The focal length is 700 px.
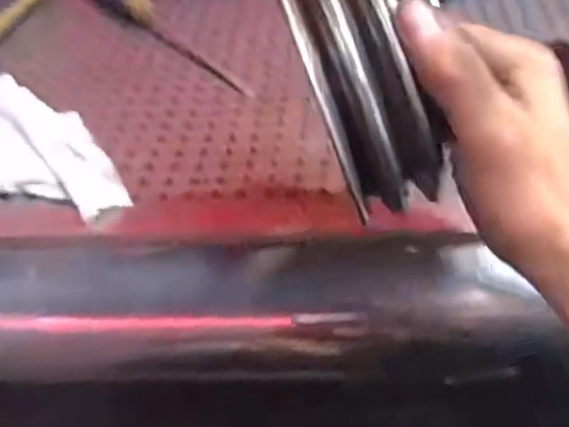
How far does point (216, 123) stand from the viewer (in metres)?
0.494

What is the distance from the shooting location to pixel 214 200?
429 millimetres

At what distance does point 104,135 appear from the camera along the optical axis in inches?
19.64

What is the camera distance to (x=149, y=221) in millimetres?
418

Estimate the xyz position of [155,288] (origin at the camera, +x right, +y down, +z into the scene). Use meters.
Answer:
(-0.072, 0.040, 0.405)

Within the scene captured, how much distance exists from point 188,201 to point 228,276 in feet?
0.181

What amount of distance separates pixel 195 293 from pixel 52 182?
0.385 ft

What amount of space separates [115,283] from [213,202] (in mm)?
72

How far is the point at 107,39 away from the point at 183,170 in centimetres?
20.5

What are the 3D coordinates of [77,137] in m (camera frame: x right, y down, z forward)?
(-0.135, -0.051, 0.460)

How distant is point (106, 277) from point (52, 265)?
3.4 centimetres

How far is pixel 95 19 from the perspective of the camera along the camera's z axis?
24.49 inches

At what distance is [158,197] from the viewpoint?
0.436 metres

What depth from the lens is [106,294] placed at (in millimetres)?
400

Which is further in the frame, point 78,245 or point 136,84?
point 136,84

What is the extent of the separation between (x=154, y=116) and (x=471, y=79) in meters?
0.315

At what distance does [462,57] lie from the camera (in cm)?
24.1

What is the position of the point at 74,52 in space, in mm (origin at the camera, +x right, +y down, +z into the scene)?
(-178, -137, 587)

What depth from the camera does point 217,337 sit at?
1.365 ft
